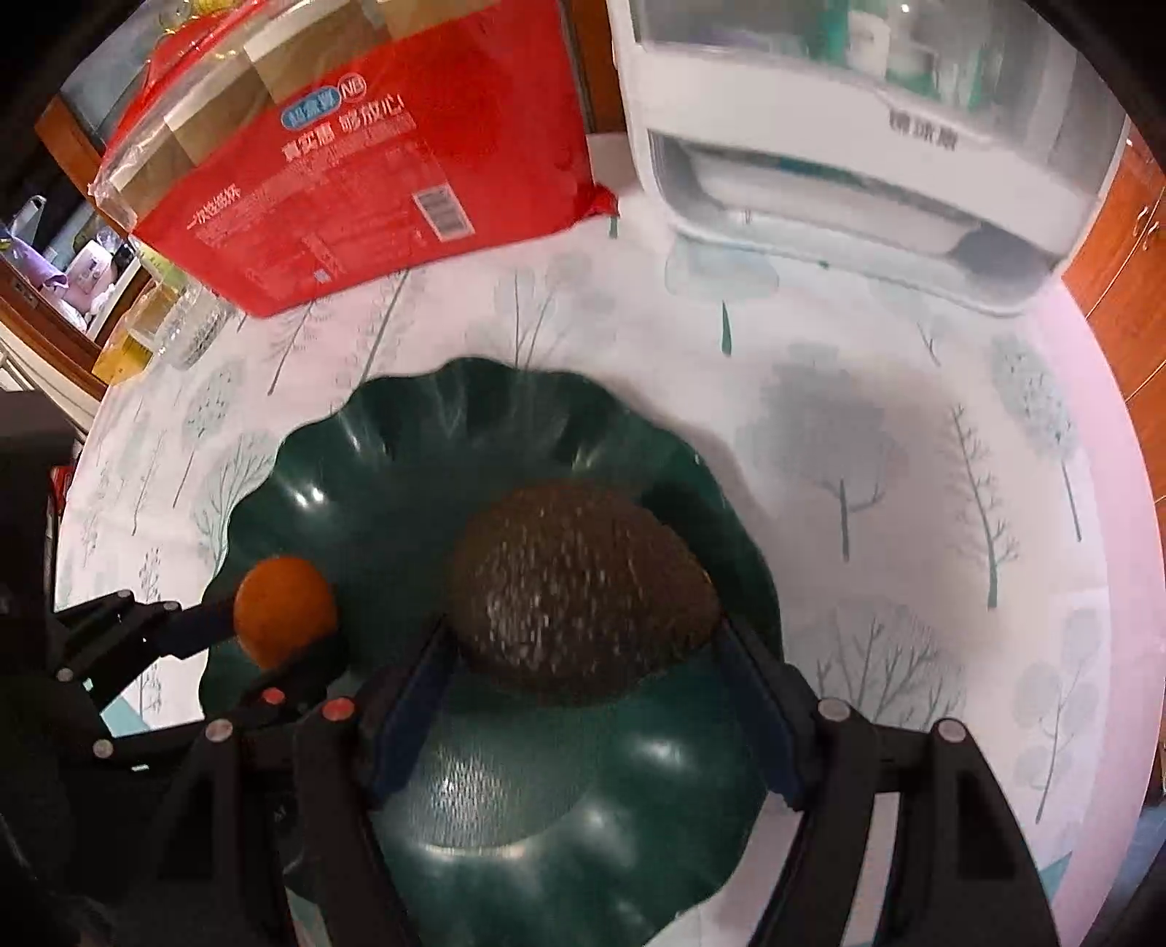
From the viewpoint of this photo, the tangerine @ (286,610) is 13.4 cm away.
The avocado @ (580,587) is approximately 5.8 cm in width.
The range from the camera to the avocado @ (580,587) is 9.7 cm.
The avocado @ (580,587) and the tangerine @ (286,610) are 11.7 cm apart.
